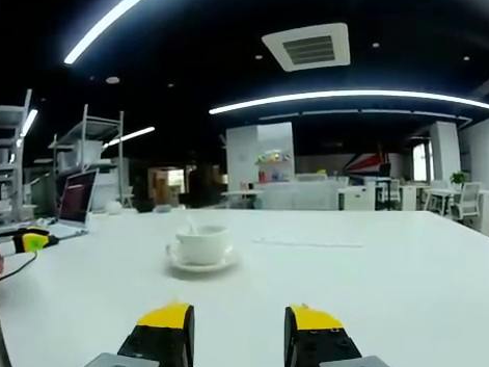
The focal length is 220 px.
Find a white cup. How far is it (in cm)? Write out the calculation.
Pixel: (205, 246)
Edge pixels: (179, 248), (229, 242)
Size in the image = sqrt((229 - 179)**2 + (248 - 242)**2) = 50 px
Real size ~ 9.0 cm
Distance = focal length * real size / size in the image = 220 * 9.0 / 50 = 39.6 cm
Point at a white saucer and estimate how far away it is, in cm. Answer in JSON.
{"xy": [232, 257], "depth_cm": 42.2}
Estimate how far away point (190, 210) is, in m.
1.368
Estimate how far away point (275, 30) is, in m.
1.862
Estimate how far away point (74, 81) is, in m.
2.264
